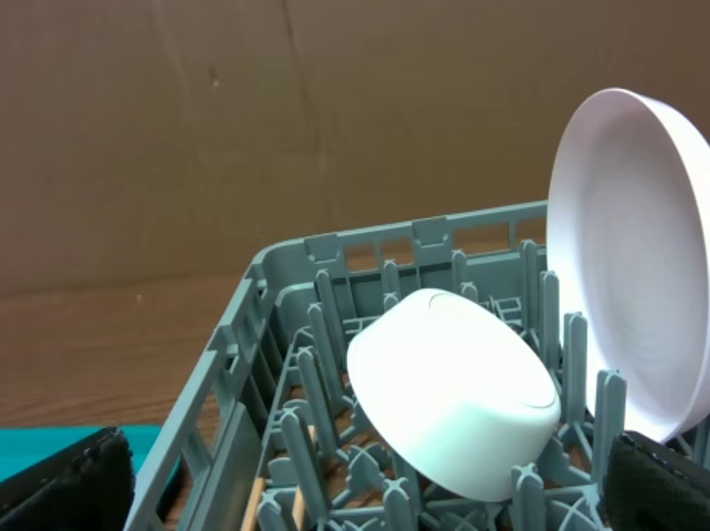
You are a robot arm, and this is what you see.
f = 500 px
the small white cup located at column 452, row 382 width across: 10.3 centimetres
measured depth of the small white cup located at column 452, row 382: 22.4 centimetres
